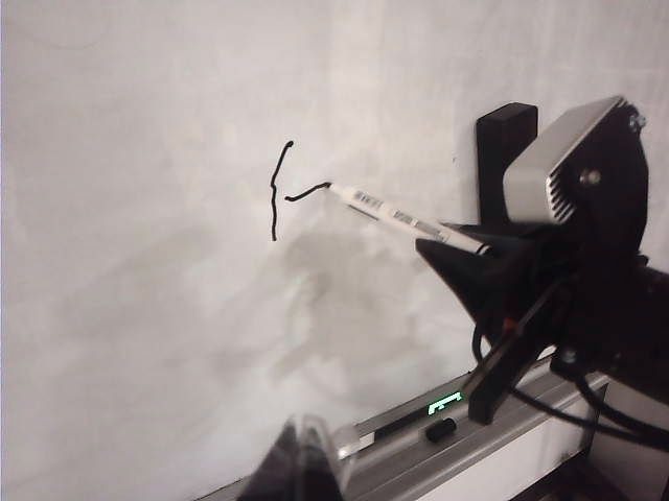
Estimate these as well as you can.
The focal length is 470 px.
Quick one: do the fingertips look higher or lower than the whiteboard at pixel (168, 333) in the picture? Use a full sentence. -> The fingertips are lower in the picture.
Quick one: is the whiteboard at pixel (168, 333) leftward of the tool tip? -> Yes
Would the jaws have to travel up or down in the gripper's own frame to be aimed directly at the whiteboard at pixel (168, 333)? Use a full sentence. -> For pointing at the whiteboard at pixel (168, 333), the required vertical shift in the tool frame is down.
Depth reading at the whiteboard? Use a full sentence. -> From the lens, the whiteboard is about 0.322 m away.
